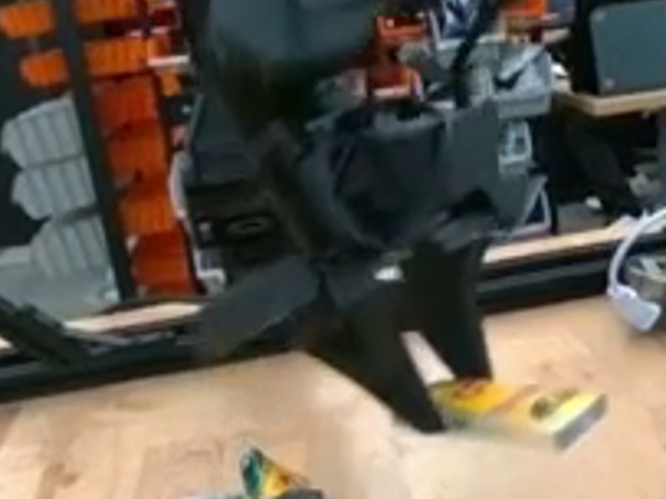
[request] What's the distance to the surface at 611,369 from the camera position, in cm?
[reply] 62.0 centimeters
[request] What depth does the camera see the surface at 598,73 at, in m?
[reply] 2.318 meters
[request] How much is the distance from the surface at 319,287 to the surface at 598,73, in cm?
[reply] 200.6 centimeters
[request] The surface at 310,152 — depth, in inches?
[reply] 18.1 inches
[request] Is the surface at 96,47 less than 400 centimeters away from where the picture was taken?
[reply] yes
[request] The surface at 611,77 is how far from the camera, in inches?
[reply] 91.2 inches
